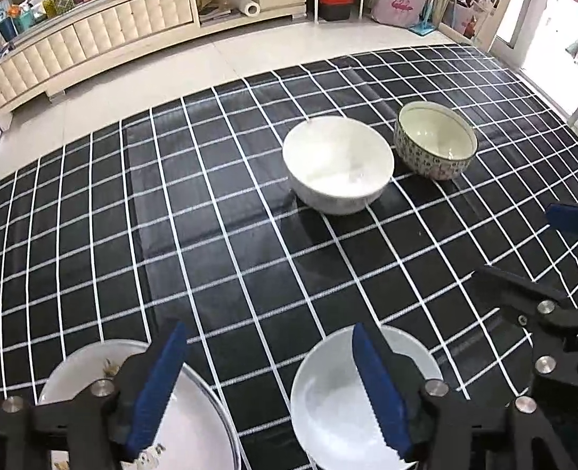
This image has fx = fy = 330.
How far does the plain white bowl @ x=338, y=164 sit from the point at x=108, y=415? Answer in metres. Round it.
Roughly 0.33 metres
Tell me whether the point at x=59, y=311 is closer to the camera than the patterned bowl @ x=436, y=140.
Yes
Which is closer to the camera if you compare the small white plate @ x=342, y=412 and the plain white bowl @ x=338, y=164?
The small white plate
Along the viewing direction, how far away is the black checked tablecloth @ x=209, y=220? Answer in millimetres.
Roughly 332 millimetres
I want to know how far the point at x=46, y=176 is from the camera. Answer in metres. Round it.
Roughly 0.37 metres
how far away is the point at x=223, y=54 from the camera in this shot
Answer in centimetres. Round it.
Roughly 129 centimetres
